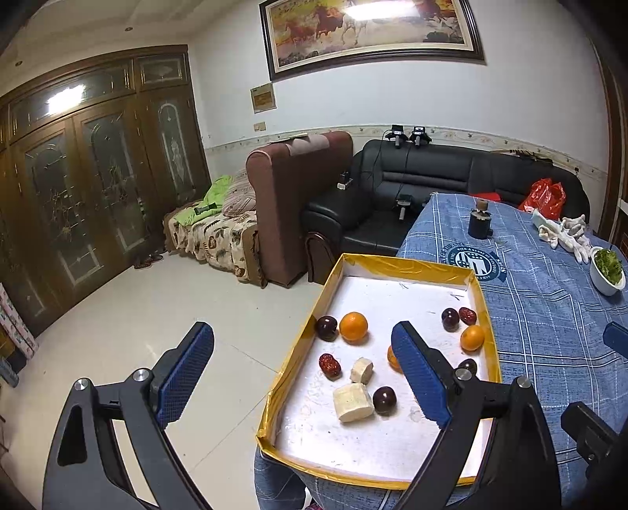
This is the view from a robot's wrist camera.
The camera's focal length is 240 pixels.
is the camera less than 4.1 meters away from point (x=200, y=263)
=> yep
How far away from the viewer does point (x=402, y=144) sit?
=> Around 1.46 meters.
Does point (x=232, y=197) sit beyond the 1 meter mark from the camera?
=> yep
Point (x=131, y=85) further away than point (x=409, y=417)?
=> yep
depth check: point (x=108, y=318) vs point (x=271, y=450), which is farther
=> Point (x=108, y=318) lies farther out.
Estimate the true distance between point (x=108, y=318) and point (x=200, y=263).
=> Estimated: 1.03 meters.
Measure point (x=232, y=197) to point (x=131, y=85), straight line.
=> The distance is about 2.01 meters.
